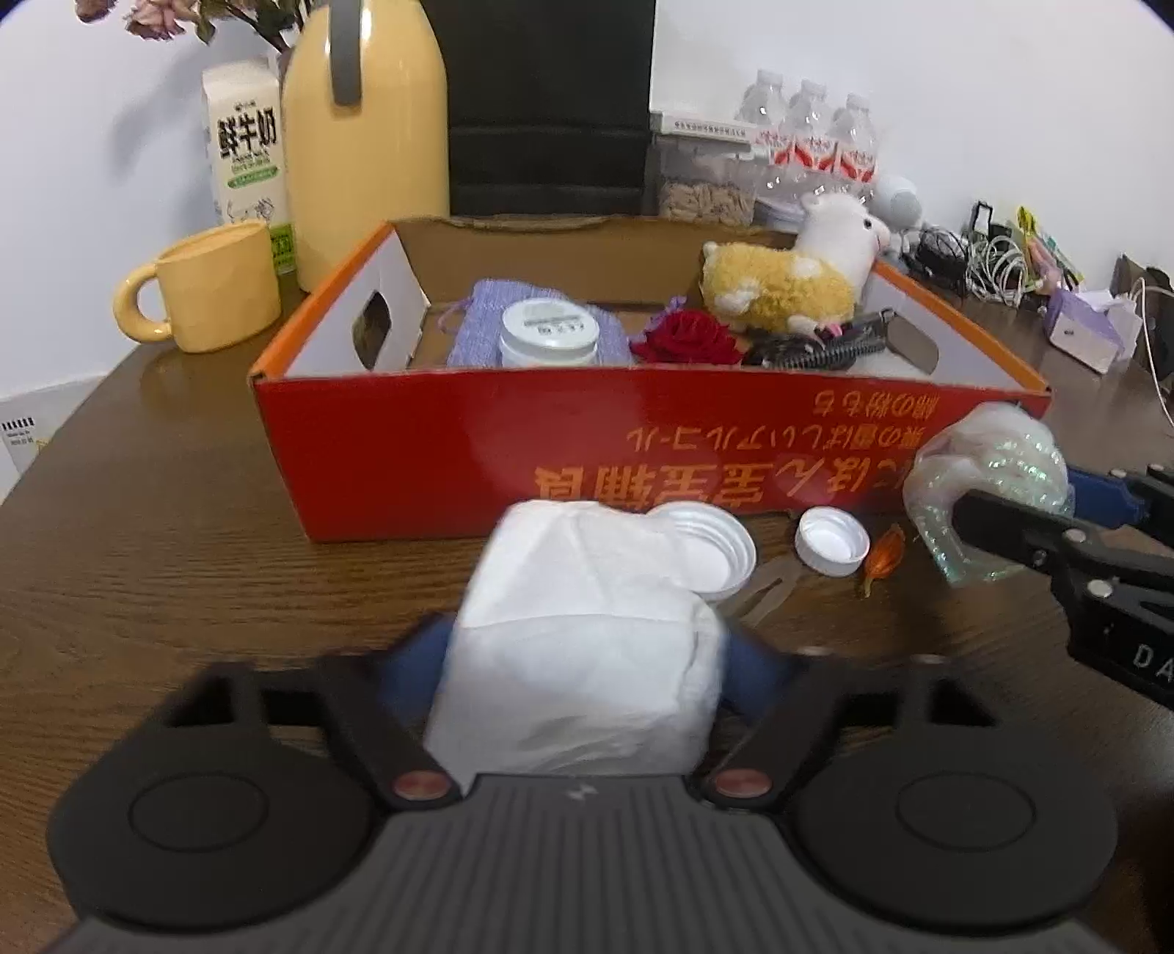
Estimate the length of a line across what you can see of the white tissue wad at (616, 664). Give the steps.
Real size ≈ 6.7 cm
Endpoints: (454, 628), (720, 688)
Size in pixels = √((720 - 454)² + (688 - 628)²) = 273 px
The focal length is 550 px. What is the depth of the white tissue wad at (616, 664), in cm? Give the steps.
Depth = focal length × real size / size in pixels = 550 × 6.7 / 273 = 13.5 cm
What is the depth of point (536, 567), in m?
0.150
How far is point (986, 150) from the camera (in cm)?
54.4
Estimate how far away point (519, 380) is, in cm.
15.3
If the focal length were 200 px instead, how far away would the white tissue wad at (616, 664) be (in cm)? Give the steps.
Depth = focal length × real size / size in pixels = 200 × 6.7 / 273 = 4.9 cm
